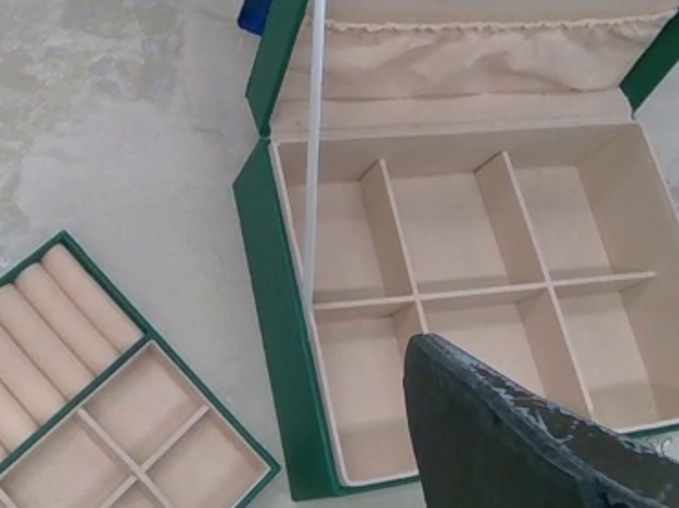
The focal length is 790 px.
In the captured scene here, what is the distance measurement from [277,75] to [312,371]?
0.445 ft

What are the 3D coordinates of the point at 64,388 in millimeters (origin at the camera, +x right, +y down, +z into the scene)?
(-131, 65, 364)

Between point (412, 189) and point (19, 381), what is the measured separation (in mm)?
243

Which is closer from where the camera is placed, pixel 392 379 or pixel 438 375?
pixel 438 375

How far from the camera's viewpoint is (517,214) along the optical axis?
1.506 ft

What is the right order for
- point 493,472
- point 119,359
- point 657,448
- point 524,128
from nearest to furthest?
point 493,472 < point 119,359 < point 524,128 < point 657,448

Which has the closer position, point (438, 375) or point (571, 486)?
point (571, 486)

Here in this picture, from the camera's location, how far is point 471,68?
41.0cm

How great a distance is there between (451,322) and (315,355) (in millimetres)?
116

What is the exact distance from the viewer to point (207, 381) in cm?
39.4

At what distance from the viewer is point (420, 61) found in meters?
0.396

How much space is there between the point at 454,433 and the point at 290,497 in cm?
28.7

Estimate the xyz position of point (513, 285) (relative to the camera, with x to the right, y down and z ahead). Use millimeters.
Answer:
(96, 18, 466)

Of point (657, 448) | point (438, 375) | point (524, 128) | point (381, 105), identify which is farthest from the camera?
point (657, 448)

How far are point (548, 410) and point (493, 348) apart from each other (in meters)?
0.348

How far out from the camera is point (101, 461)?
363 millimetres

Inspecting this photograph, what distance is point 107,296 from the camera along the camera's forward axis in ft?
1.265

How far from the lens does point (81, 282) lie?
0.382m

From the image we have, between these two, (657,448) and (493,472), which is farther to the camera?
(657,448)

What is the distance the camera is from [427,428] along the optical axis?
0.137 metres

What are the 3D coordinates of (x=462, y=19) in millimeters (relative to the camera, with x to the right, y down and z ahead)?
(58, -113, 386)

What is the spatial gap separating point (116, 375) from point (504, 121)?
0.802ft

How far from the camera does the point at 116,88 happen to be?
1.403 ft
